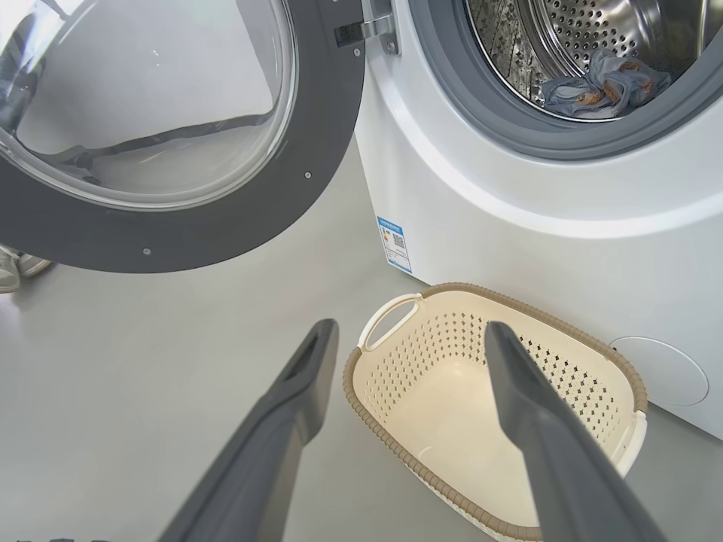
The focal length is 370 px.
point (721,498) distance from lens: 32.3 centimeters
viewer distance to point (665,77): 43.0 centimeters
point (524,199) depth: 39.3 centimeters
